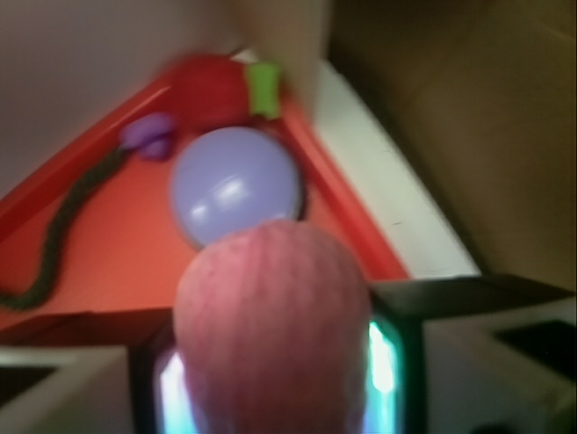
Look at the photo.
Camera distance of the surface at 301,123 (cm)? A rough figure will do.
18 cm
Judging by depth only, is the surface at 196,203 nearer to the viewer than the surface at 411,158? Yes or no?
Yes
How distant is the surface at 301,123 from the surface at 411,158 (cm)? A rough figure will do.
9 cm
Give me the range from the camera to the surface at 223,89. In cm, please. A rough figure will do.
18 cm
